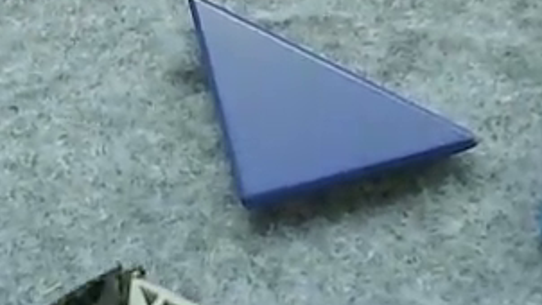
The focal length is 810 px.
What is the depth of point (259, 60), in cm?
16.5
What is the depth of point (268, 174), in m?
0.159
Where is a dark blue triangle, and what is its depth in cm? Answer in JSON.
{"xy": [305, 124], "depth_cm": 16.0}
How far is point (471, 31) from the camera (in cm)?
16.8
